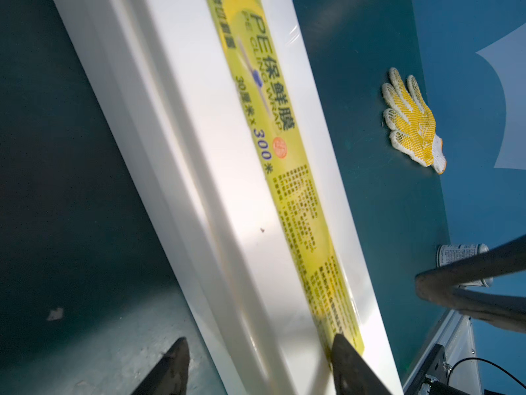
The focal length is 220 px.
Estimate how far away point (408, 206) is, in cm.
35.8
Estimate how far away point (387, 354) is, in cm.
11.9
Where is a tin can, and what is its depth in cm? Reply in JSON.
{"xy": [450, 252], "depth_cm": 40.5}
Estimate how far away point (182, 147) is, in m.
0.07
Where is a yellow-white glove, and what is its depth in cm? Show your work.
Pixel: (409, 117)
Edges: (390, 68), (425, 166)
Apparent size = √((425 − 390)² + (166 − 68)²) = 104 px
Physical size ≈ 16.7 cm
Distance = focal length × physical size / apparent size = 220 × 16.7 / 104 = 35.3 cm
